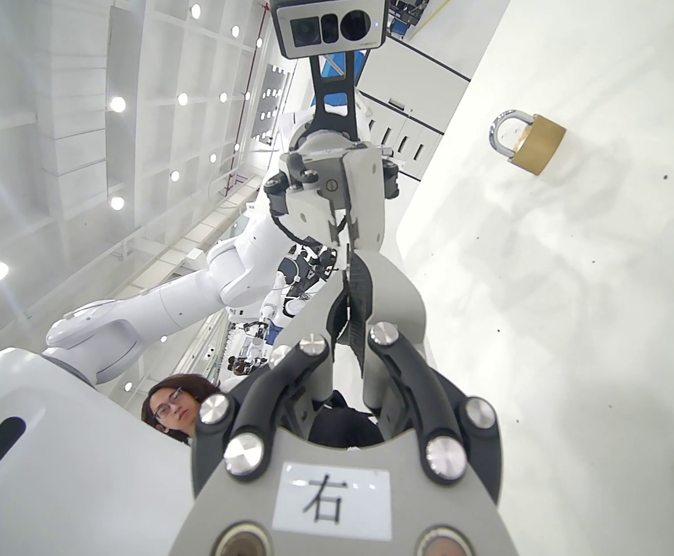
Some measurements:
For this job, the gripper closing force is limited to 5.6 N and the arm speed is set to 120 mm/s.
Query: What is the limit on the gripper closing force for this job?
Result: 5.6 N
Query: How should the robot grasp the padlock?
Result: It should grip the solid body firmly from opposite sides.
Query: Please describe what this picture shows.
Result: A wrist-mounted camera view shows a robotic gripper with a labelled base, another robot arm, a padlock on a white surface, and a person with glasses in a brightly lit indoor space.
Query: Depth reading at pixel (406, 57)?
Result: about 1664 mm
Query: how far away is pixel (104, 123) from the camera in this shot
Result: about 2983 mm
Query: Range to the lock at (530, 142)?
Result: about 234 mm
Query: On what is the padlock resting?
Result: On a white surface.
